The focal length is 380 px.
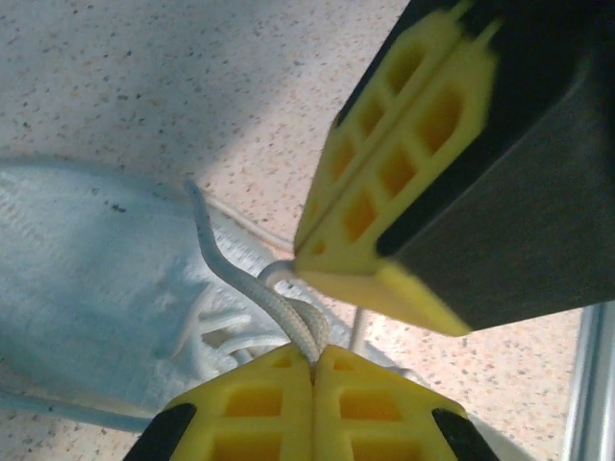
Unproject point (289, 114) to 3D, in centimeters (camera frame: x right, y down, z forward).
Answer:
(-1.1, -7.1, 23.2)

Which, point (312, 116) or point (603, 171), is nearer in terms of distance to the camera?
point (603, 171)

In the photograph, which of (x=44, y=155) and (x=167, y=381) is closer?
(x=167, y=381)

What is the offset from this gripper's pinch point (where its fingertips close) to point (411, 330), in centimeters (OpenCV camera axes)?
(6.1, 2.6, 13.0)

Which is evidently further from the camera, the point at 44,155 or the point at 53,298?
the point at 44,155

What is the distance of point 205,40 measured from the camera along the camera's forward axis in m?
0.22

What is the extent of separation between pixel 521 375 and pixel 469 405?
0.170ft

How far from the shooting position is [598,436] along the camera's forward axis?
0.860ft

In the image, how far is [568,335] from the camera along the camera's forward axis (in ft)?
0.92

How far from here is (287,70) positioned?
24.1 centimetres

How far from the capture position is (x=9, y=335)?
12.3 centimetres

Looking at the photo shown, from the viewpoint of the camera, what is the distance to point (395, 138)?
0.230 ft

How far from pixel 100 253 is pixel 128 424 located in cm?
7.2

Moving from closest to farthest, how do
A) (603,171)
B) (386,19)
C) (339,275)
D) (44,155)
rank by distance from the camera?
(603,171) → (339,275) → (44,155) → (386,19)

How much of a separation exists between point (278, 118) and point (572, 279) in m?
0.19

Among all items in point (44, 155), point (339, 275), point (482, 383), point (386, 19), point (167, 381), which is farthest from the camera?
point (386, 19)

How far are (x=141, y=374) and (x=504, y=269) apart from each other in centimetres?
11.6

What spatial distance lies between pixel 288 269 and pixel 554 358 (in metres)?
0.26

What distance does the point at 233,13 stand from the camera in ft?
0.78

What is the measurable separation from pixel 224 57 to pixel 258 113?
41mm

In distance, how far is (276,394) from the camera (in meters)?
0.07

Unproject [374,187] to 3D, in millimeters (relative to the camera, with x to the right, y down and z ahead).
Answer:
(13, -8, 72)

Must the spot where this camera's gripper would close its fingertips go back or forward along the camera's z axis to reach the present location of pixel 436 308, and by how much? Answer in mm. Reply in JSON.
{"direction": "back", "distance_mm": 21}

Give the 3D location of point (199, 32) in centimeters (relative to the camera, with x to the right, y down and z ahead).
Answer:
(-6.5, -11.8, 22.2)

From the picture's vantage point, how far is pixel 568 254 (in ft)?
0.20

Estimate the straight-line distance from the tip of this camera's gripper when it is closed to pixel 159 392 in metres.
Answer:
0.06

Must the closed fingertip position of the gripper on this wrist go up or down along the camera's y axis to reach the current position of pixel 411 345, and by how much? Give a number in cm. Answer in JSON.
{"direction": "down", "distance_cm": 3.4}
